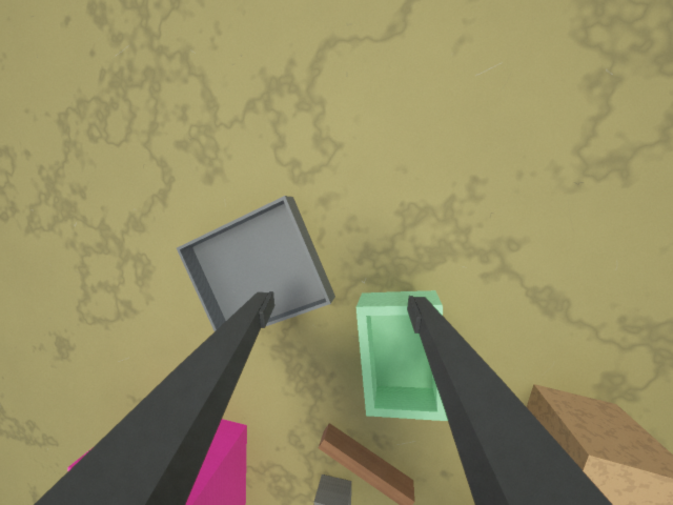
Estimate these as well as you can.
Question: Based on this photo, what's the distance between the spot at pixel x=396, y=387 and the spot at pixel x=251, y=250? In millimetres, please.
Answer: 141 mm

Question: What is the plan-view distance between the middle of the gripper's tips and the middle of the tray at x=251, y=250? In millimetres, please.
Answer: 73 mm

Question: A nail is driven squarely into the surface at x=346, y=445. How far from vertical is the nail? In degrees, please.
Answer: 90 deg

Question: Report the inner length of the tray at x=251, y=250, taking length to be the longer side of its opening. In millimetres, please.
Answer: 89 mm

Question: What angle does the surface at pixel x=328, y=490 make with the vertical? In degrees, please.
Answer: 0 deg

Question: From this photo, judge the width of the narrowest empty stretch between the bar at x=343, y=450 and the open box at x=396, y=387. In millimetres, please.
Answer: 45 mm

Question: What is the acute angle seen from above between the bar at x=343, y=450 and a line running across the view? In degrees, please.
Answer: 29 deg

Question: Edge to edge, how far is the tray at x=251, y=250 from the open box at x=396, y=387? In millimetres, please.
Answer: 19 mm

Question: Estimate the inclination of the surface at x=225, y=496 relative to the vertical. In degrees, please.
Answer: 0 deg

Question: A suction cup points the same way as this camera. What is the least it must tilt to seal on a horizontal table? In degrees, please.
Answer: 15 deg

